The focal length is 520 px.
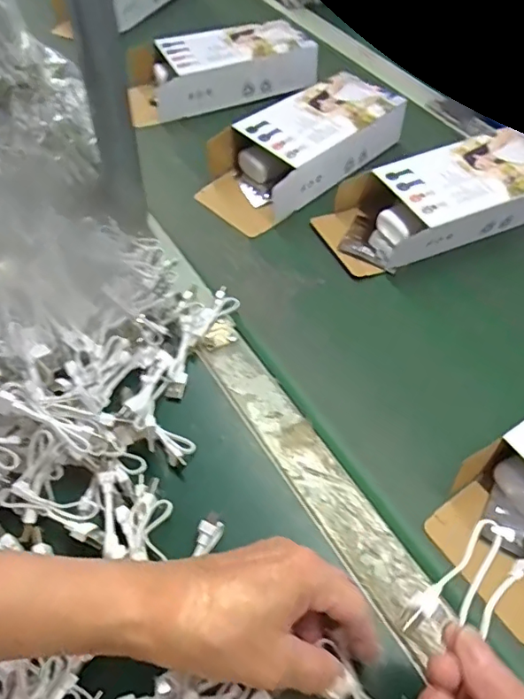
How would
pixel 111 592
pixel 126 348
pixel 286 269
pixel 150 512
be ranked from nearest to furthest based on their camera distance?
pixel 111 592 → pixel 150 512 → pixel 126 348 → pixel 286 269

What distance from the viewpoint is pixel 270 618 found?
0.804 ft

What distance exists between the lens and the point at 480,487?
38.3 cm

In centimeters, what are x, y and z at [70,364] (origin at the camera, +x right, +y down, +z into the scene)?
(-13.4, 1.0, 36.7)

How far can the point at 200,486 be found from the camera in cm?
36.9

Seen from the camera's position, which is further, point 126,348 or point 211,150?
point 211,150

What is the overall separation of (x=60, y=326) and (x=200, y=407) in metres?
0.121

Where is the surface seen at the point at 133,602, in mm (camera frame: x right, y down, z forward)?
(-57, 112, 232)

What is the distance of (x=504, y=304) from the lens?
501 millimetres

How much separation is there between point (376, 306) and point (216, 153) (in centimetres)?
25.5

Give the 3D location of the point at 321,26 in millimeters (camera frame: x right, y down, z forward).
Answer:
(105, -567, 919)

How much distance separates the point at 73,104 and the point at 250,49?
28.6cm

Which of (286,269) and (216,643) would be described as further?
(286,269)

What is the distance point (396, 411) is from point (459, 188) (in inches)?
9.45

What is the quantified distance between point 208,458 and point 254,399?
66 mm

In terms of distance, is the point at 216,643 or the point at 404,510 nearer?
the point at 216,643

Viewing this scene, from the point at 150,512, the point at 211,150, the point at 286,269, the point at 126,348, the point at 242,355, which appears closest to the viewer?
the point at 150,512

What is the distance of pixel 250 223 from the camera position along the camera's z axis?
0.550 meters

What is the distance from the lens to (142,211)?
19.84 inches

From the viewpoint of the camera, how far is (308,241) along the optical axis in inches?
21.01

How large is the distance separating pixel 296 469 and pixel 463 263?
28.1 cm

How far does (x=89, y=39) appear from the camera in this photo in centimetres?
37.3

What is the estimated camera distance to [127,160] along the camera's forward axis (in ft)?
1.503
